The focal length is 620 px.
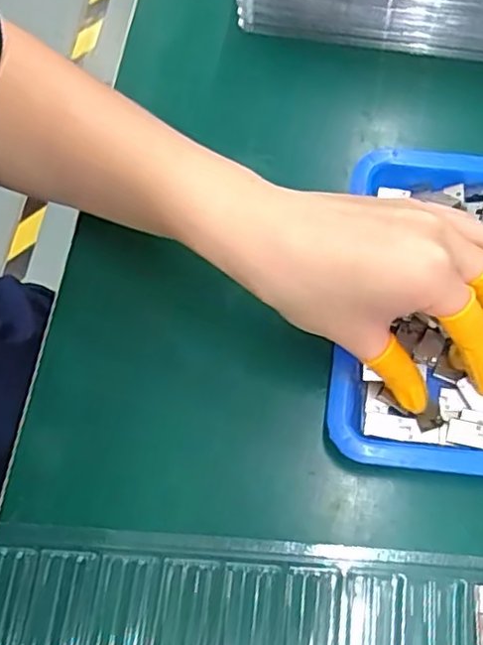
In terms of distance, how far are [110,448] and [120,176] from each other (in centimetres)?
13.7

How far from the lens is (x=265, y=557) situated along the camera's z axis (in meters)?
0.290

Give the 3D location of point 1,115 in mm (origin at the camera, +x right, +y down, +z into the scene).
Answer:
(-107, -93, 307)

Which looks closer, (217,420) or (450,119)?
(217,420)

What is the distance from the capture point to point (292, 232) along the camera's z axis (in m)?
0.250

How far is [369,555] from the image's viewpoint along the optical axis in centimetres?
28.4

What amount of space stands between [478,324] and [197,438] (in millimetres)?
157

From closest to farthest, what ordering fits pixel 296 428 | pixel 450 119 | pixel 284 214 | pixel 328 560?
pixel 284 214 → pixel 328 560 → pixel 296 428 → pixel 450 119

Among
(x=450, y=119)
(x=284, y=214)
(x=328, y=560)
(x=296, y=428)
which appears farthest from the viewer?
(x=450, y=119)

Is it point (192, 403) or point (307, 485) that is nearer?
point (307, 485)

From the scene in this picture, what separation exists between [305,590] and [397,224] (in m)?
0.171

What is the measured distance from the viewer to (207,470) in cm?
32.1

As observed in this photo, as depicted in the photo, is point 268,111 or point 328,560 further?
point 268,111

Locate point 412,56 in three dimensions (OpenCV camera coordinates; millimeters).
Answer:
(111, -171, 396)

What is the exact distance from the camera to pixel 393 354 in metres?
0.276

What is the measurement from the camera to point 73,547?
29.7 centimetres

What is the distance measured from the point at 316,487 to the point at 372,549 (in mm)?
41

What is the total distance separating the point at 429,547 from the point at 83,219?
25.1cm

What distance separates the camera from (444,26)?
374mm

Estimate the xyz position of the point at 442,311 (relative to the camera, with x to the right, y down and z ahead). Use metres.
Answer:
(0.084, -0.004, 0.248)

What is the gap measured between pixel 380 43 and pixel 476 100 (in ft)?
0.244

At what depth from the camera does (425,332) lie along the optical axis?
312mm

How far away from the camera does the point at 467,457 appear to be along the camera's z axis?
27.2cm
